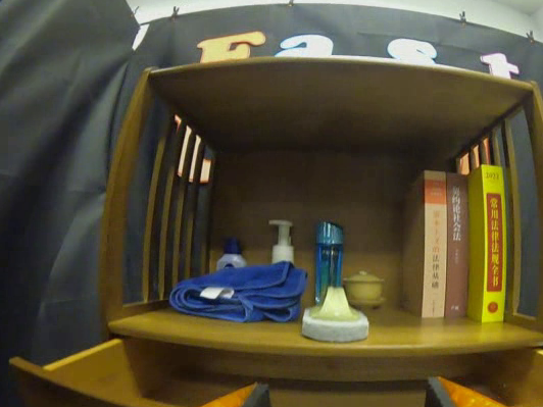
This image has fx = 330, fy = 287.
Q: So how far away from us is point (285, 241) in this picture? Use a full sentence.
A: Measured from the camera, point (285, 241) is 68.6 centimeters away.
Q: So how far away from us is point (521, 94) in this picture? Use a full sentence.
A: Measured from the camera, point (521, 94) is 39.0 centimeters away.
Q: So how far away from us is the wooden cabinet at (335, 95) in this picture? Use a full sentence.
A: Measured from the camera, the wooden cabinet at (335, 95) is 51.2 centimeters away.
Q: So how far away from us is point (128, 66) in this picture? Use a full sentence.
A: Measured from the camera, point (128, 66) is 127.6 centimeters away.
